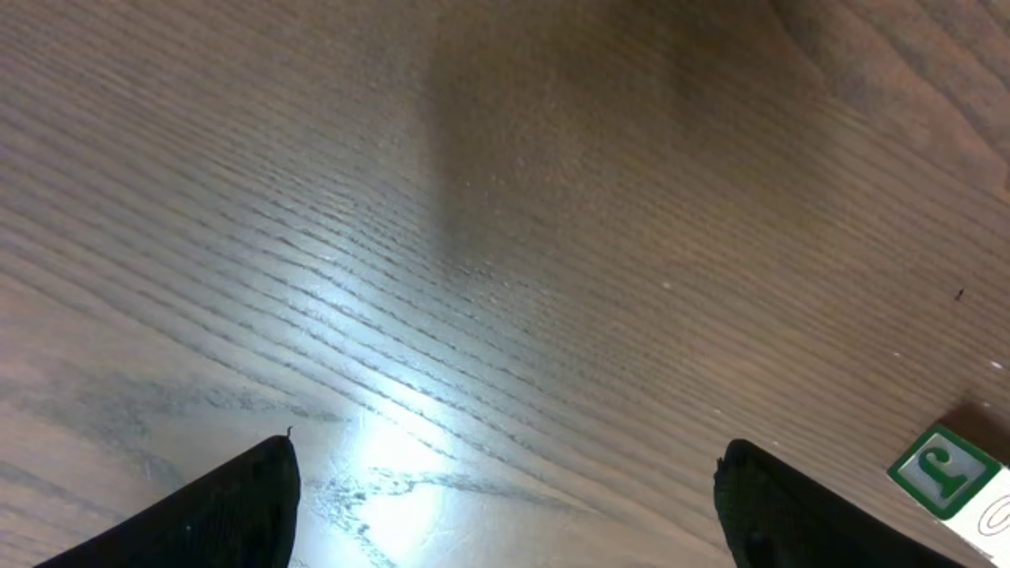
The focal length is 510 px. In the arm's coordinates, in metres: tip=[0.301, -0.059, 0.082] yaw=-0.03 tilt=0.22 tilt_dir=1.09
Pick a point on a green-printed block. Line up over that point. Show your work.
Green-printed block: pixel (944, 467)
Where the gripper would land: (481, 312)
Gap right in the picture ≈ 0.183 m
Gap up in the picture ≈ -0.064 m
Picture right, in the arm's axes = (cos(yaw), sin(yaw)) = (cos(-0.03), sin(-0.03)) = (1.000, -0.030)
Picture up, in the arm's axes = (-sin(yaw), cos(yaw)) = (0.030, 1.000)
Move = gap right × picture right + gap up × picture up = 0.183 × (1.000, -0.030) + (-0.064) × (0.030, 1.000) = (0.181, -0.069) m
Target = tip + move = (0.301, -0.059) + (0.181, -0.069) = (0.482, -0.128) m
Distance to move = √(0.181² + (-0.069)²) = 0.194 m
Lined up to begin with (within 0.02 m)? 0.194 ≥ 0.02, so no
